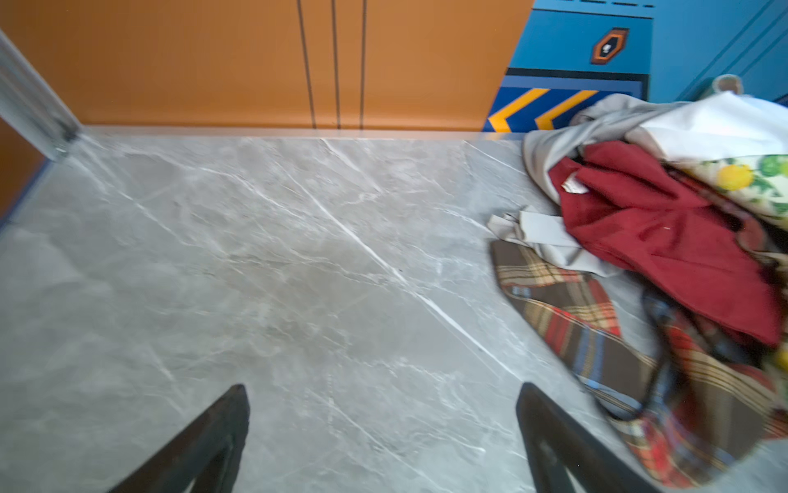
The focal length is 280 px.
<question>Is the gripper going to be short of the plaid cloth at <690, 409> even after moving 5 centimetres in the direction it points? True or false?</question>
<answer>true</answer>
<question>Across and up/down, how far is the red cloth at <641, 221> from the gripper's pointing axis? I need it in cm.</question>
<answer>right by 27.3 centimetres; down by 2.4 centimetres</answer>
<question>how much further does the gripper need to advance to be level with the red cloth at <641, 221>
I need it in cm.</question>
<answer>around 20.3 centimetres</answer>
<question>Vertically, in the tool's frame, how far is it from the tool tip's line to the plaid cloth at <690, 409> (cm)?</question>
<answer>down by 14.4 centimetres</answer>
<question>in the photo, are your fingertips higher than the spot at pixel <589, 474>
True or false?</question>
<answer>true</answer>
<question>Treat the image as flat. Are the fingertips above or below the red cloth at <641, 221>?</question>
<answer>below</answer>
